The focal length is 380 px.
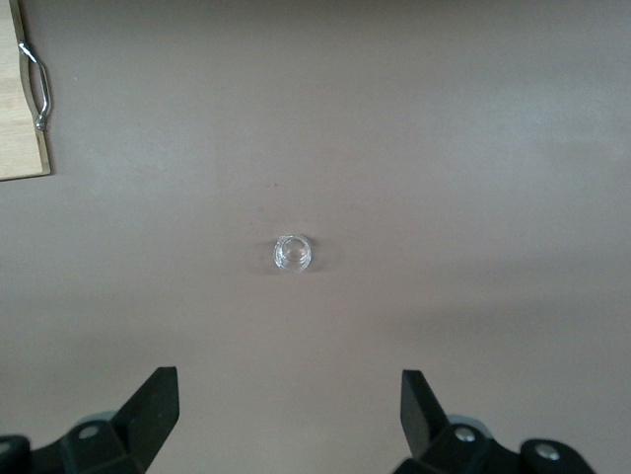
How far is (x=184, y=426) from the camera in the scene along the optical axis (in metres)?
0.584

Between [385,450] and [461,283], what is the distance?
11.12 inches

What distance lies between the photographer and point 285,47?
1.695 ft

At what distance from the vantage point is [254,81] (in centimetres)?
52.2

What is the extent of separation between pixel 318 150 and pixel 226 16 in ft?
0.720

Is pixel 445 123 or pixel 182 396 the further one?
pixel 182 396

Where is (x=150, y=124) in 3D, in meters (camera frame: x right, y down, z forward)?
(-0.235, -0.159, 0.530)

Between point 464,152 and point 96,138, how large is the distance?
518 mm

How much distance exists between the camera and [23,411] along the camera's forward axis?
1.919ft

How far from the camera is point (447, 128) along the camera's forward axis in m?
0.526

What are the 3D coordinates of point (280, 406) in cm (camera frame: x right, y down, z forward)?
(-5.7, 25.5, 57.7)

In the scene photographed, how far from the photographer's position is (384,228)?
0.543 metres

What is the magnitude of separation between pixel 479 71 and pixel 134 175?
50.1 centimetres

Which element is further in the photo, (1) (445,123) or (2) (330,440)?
(2) (330,440)

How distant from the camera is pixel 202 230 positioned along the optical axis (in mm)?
547

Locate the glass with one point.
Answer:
(293, 253)

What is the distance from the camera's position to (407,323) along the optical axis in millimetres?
559
